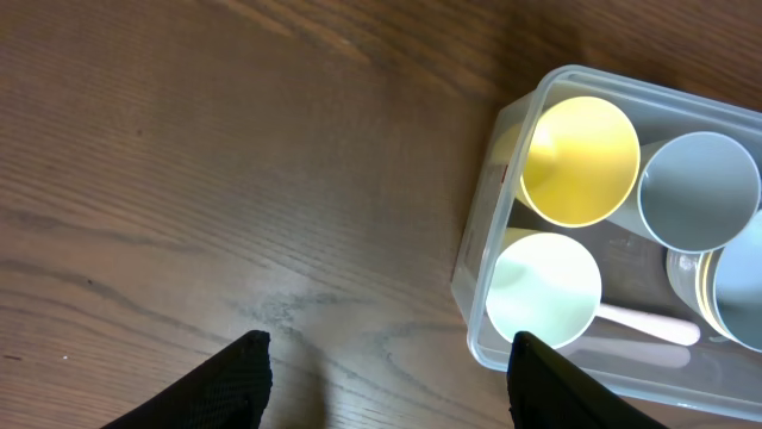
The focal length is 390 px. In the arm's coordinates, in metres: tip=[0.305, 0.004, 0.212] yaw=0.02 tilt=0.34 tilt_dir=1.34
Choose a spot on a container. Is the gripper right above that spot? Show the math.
Container: at (710, 385)
Where the gripper would land: (359, 221)
Offset right in the image ≈ 0.267 m
Offset up in the image ≈ -0.119 m
Image right, in the arm's axes = (cos(yaw), sin(yaw)) = (cos(0.02), sin(0.02)) = (1.000, 0.020)
Image up, in the arm's axes = (-sin(yaw), cos(yaw)) = (-0.020, 1.000)
Move = offset right * image right + offset up * image up = 0.267 * (1.000, 0.020) + (-0.119) * (-0.020, 1.000) = (0.269, -0.114) m
Goal = tip + move = (0.305, 0.004) + (0.269, -0.114) = (0.574, -0.110) m
Length of the move = sqrt(0.269^2 + (-0.114)^2) = 0.292 m
Lined up (within 0.02 m)? 0.292 >= 0.02, so no
